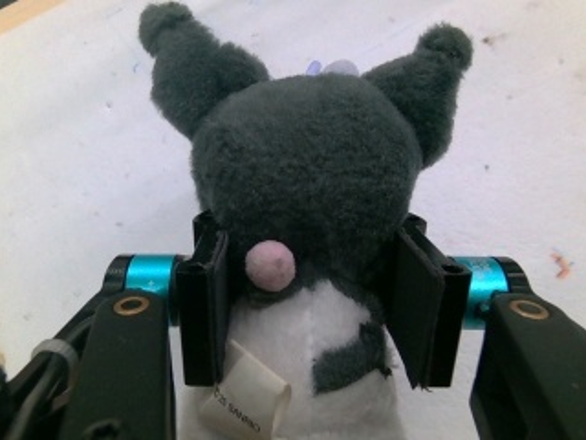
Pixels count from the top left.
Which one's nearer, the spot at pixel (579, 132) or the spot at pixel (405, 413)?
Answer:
the spot at pixel (405, 413)
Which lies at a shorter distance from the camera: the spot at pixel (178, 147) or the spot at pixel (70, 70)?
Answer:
the spot at pixel (178, 147)
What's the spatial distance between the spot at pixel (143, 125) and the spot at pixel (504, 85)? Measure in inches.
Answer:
roughly 8.0 inches
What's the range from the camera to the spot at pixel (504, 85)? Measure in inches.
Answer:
roughly 8.6 inches
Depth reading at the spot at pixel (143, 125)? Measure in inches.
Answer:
roughly 9.2 inches
